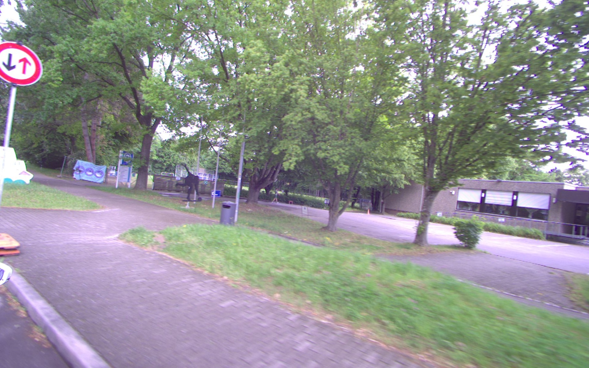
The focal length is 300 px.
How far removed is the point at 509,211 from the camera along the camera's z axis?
31.6 meters

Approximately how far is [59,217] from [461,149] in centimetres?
1367

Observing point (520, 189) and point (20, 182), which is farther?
point (520, 189)

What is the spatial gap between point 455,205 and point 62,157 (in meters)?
43.8

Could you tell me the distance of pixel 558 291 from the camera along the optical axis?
846 centimetres

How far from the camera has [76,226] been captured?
24.9 feet

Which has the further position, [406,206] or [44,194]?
[406,206]

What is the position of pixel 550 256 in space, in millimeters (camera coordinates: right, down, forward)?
(12816, 3109, 15237)

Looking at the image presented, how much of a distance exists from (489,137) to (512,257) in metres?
8.02

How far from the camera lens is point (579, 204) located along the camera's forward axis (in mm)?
25274

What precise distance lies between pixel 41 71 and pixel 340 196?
11309mm

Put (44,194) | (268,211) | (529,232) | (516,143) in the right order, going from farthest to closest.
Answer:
1. (529,232)
2. (268,211)
3. (44,194)
4. (516,143)

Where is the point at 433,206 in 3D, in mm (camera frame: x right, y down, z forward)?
(5888, 596, 12942)

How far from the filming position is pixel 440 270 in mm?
9466

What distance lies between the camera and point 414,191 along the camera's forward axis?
3465 centimetres

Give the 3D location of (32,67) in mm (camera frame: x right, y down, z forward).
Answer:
(-4022, -1828, 4615)

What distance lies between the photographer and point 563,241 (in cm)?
2268

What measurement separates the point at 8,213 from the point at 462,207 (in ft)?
111

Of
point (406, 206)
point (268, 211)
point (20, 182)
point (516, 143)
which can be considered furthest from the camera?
point (406, 206)

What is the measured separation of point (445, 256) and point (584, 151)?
17.4ft

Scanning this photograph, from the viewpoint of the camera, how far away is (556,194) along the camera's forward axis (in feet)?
77.9

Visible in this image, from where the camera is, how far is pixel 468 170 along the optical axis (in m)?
11.6

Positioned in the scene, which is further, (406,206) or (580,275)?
(406,206)
